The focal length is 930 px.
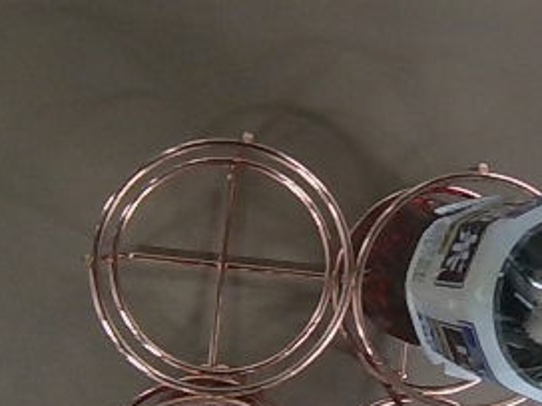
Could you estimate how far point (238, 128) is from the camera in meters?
0.434

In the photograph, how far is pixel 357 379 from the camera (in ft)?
1.433

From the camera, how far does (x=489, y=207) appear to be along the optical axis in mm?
322

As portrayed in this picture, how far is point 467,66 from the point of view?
441mm

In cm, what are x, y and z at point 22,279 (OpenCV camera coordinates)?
(-10.8, 3.5, 42.7)

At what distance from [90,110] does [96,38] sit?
0.102 feet

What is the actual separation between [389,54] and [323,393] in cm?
16.2

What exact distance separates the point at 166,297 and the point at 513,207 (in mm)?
186

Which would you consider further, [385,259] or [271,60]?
[271,60]

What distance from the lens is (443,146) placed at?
0.440m

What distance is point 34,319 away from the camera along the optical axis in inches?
16.84

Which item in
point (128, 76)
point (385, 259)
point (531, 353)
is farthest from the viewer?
point (128, 76)

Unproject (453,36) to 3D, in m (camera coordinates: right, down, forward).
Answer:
(0.086, -0.078, 0.440)

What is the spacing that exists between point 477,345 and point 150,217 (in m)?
0.188

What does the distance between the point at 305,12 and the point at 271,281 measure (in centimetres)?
12.4

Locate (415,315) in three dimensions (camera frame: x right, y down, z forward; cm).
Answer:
(5.4, 4.2, 34.5)

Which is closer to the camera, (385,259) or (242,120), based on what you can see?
(385,259)

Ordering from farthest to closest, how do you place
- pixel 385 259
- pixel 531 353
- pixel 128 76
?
pixel 128 76 → pixel 385 259 → pixel 531 353

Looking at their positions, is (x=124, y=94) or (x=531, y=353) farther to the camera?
(x=124, y=94)

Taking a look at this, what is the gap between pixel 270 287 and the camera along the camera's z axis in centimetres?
43.4

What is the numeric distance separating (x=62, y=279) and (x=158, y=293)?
42mm

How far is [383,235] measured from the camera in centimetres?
39.4

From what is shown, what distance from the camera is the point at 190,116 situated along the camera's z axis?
17.02 inches
